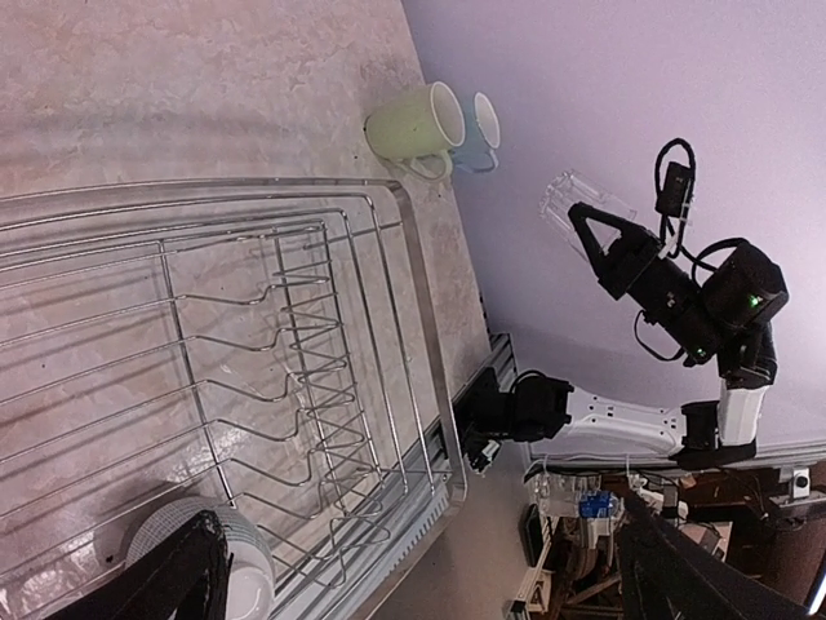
### Would moving the gripper 10cm in its pointing direction leave it still before the rack at (222, 339)?
yes

### left/right distance from the fingertips to the rack at (222, 339)
left: 15.1cm

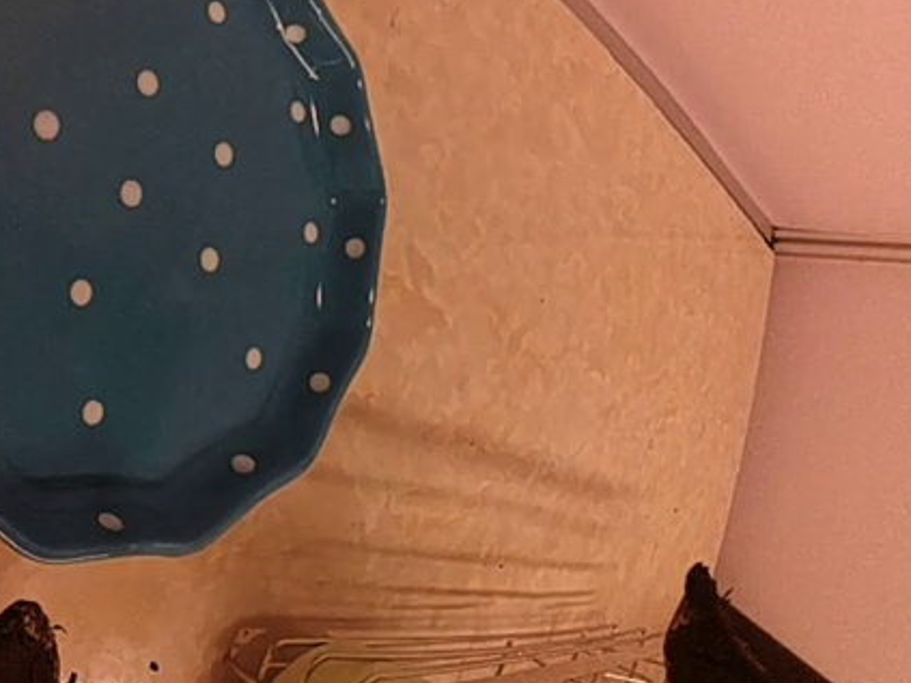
### Would moving the gripper 30cm in its pointing direction leave it still before the blue plate at (93, 201)?
no

### left/right distance from the fingertips to the blue plate at (93, 201)
left: 7.2cm

